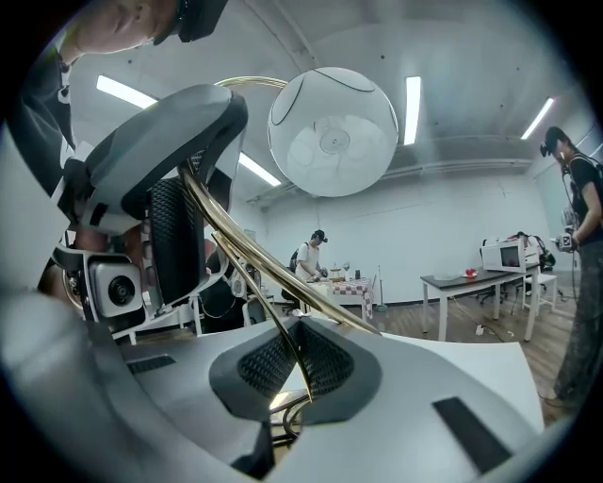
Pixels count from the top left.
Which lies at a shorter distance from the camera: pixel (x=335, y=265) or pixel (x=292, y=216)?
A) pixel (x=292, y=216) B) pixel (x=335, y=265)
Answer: B)
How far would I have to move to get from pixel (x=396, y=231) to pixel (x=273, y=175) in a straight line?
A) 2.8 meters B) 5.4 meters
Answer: A)
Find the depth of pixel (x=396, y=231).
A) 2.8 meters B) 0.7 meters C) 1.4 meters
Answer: A)
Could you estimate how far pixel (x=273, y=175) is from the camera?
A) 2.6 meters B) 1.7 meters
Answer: A)
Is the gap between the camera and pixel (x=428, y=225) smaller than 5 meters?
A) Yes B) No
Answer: A)
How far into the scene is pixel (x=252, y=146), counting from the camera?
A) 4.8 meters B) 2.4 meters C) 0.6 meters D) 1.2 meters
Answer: B)
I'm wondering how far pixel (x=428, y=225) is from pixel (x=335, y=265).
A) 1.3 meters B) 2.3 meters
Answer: B)
